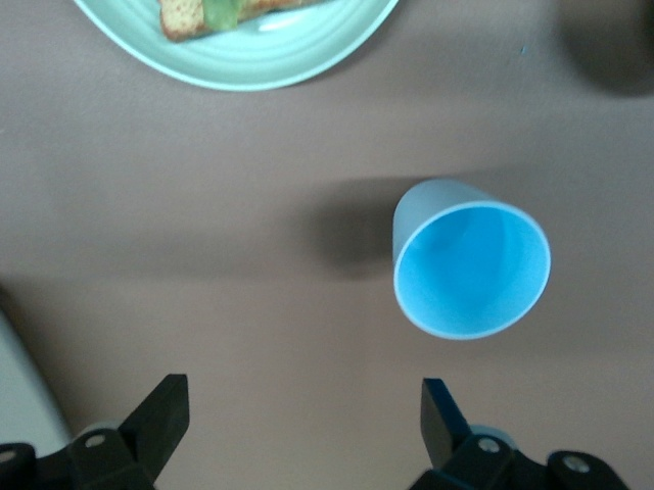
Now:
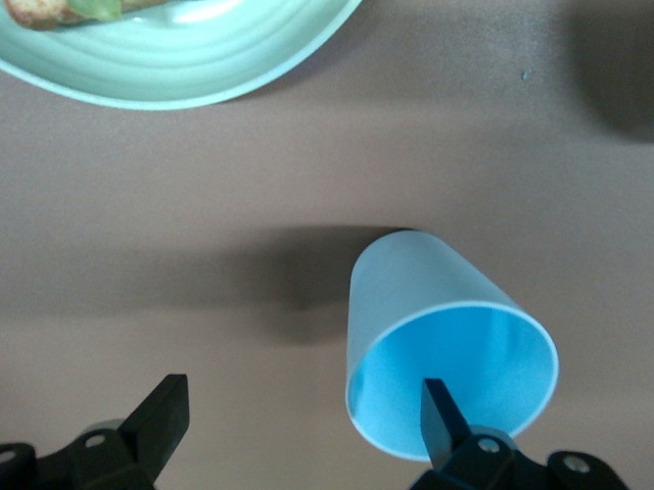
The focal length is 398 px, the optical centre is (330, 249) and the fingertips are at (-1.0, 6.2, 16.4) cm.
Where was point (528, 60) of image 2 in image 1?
[526, 37]
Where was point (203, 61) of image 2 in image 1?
[283, 56]
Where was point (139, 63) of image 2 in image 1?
[239, 60]
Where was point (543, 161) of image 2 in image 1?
[544, 118]
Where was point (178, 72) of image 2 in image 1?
[265, 65]
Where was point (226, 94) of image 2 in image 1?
[298, 77]
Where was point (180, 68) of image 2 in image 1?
[267, 62]
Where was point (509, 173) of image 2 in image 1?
[516, 129]
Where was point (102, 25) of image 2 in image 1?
[216, 35]
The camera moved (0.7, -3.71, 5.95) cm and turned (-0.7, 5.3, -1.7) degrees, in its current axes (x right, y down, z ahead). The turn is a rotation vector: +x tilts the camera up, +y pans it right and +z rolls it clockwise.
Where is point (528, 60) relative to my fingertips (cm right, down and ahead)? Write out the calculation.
Match in image 1: (526, 37)
Lens distortion: small
Corrected for the turn = (526, 37) rotated by (0.7, -5.3, 1.7) degrees = (489, 45)
Parallax in x = 489 - 528 = -39 px
Pixels from centre = 489 - 330 = 159 px
Depth = (focal length × move right - pixels from centre × move ahead) / parallax = (398 × 0.7 - 159 × 5.95) / (-39) = (278.6 - 946.05) / (-39) = -667.45 / (-39) = 17.1 cm
Right of the camera ≈ 8.7 cm
Down from the camera ≈ -8.2 cm
From the fingertips = (right, down, depth) - fingertips = (8.7, -8.2, 17.1) - (-1.0, 6.2, 16.4) = (9.7, -14.4, 0.7) cm
Between the fingers? no
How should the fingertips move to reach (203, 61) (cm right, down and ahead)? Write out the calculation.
Match in image 1: (283, 56)
Lens distortion: small
Corrected for the turn = (283, 56) rotated by (0.7, -5.3, 1.7) degrees = (251, 45)
Parallax in x = 251 - 203 = 48 px
Pixels from centre = 251 - 330 = -79 px
Depth = (focal length × move right - pixels from centre × move ahead) / parallax = (398 × 0.7 - (-79) × 5.95) / 48 = (278.6 - (-470.05)) / 48 = 748.65 / 48 = 15.6 cm
Right of the camera = (x - centre x) × depth / focal length = (203 - 330) × 15.6 / 398 = -5.0 cm
Down from the camera = (y - centre y) × depth / focal length = (61 - 249) × 15.6 / 398 = -7.4 cm
From the fingertips = (right, down, depth) - fingertips = (-5.0, -7.4, 15.6) - (-1.0, 6.2, 16.4) = (-4.0, -13.6, -0.8) cm
Between the fingers? no
